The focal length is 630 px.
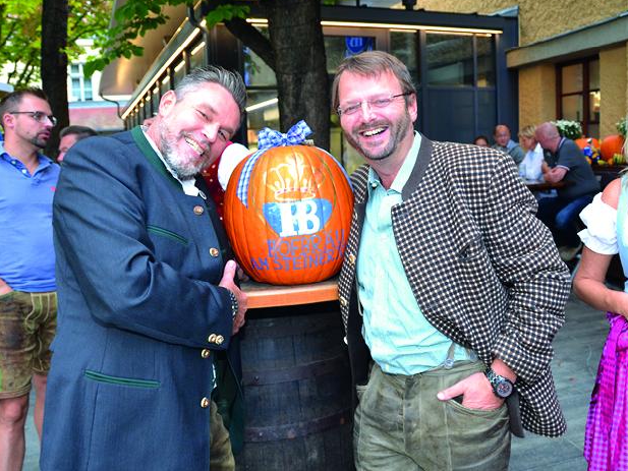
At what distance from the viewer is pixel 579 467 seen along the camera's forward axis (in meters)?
3.49

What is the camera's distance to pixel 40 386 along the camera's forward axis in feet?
11.6

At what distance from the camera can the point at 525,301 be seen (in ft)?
5.95

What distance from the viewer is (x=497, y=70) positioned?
13.6m

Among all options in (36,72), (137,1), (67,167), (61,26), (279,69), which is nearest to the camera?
(67,167)

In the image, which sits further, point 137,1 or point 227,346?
point 137,1

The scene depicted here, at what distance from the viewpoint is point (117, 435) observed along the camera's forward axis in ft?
5.62

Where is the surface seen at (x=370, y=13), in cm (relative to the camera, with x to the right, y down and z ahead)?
(107, -416, 1169)

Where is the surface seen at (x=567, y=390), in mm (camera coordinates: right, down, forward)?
(1863, 1137, 4550)

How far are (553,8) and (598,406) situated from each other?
1232cm

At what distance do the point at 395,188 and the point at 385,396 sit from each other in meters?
0.68

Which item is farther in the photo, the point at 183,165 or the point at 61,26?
the point at 61,26

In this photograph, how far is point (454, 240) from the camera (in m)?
1.84

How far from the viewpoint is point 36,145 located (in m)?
3.51

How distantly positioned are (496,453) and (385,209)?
2.74 ft

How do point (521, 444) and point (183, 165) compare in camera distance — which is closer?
point (183, 165)

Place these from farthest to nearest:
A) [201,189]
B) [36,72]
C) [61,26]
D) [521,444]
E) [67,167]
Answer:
[36,72] → [61,26] → [521,444] → [201,189] → [67,167]

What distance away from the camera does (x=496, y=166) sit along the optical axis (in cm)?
181

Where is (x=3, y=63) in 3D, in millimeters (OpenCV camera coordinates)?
(-9699, -5379, 19791)

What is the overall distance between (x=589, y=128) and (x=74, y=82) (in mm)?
36525

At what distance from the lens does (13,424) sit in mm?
3228

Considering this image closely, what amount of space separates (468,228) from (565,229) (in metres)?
6.04

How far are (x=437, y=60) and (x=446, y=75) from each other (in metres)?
0.41
